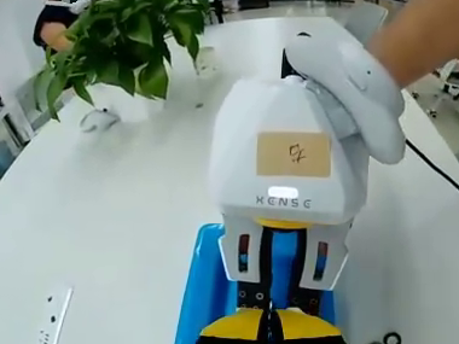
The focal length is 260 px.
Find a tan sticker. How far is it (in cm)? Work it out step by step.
Pixel: (285, 152)
Endpoints: (258, 153), (330, 155)
Size in the image = sqrt((330 - 258)^2 + (155 - 153)^2) = 72 px
Actual size ≈ 2.6 cm
Distance from the camera = focal length * actual size / size in the image = 260 * 2.6 / 72 = 9.4 cm
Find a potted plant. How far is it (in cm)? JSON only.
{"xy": [120, 48], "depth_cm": 32.8}
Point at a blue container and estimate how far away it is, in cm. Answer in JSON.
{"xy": [210, 293], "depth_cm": 23.2}
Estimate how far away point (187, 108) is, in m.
0.517
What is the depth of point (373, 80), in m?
0.077
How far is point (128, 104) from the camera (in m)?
0.479
